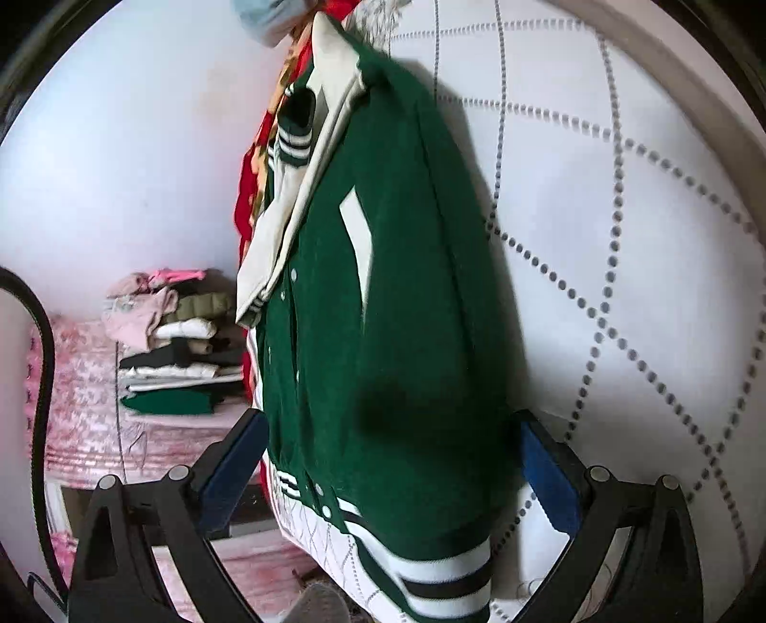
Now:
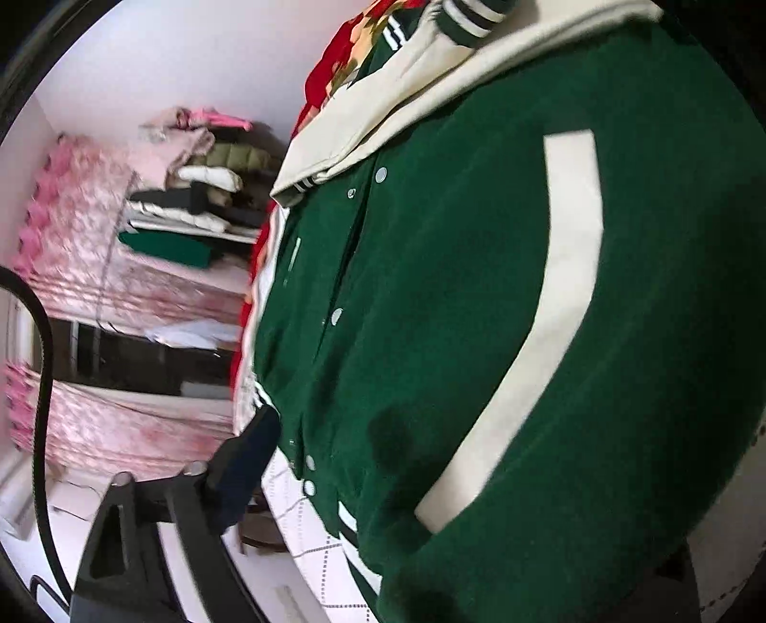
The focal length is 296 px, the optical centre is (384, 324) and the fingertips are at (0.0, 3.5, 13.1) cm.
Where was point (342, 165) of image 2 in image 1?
[272, 279]
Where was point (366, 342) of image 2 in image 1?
[312, 372]
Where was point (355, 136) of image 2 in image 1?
[271, 255]
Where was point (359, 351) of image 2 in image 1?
[310, 379]
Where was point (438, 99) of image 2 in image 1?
[300, 213]
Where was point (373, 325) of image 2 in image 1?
[312, 361]
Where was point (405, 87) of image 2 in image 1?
[283, 211]
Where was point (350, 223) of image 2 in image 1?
[288, 314]
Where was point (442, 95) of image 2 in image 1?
[300, 209]
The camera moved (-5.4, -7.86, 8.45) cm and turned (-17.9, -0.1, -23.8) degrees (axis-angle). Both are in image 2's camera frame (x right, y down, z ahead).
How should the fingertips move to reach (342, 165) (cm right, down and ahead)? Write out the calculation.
In image 1: (272, 279)
Lens distortion: too large to triangulate
Depth by eye ≈ 28.9 cm
Right of the camera ≈ -4.6 cm
Down from the camera ≈ -17.5 cm
Offset = (right, down, depth) - fingertips = (-4.6, -17.5, 28.9) - (0.0, 3.5, 13.1) = (-4.6, -21.0, 15.8) cm
Is that point where the fingertips would close? no
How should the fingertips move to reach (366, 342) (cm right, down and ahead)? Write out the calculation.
In image 1: (312, 372)
Lens distortion: small
Corrected for the turn = (312, 372) rotated by (17.9, 0.1, 23.8) degrees = (317, 248)
Shift in y = 248 - 342 = -94 px
Pixels from centre = 248 - 324 = -76 px
Depth = (focal length * move down - pixels from centre * move ahead) / shift = (296 * (-7.86) - (-76) * 8.45) / (-94) = (-2326.56 - (-642.2)) / (-94) = -1684.36 / (-94) = 17.9 cm
Right of the camera = (x - centre x) * depth / focal length = (366 - 384) * 17.9 / 296 = -1.1 cm
Down from the camera = (y - centre y) * depth / focal length = (342 - 324) * 17.9 / 296 = 1.1 cm
Offset = (right, down, depth) - fingertips = (-1.1, 1.1, 17.9) - (0.0, 3.5, 13.1) = (-1.1, -2.4, 4.8) cm
Is that point where the fingertips would close? no
